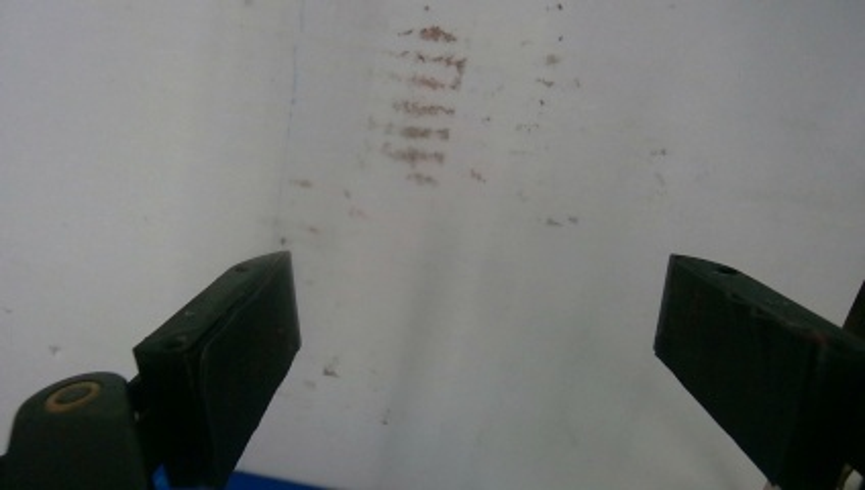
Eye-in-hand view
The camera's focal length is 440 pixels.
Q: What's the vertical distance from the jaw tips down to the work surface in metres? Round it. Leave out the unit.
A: 0.11
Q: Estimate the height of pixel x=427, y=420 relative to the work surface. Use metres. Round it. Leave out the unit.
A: 0.00
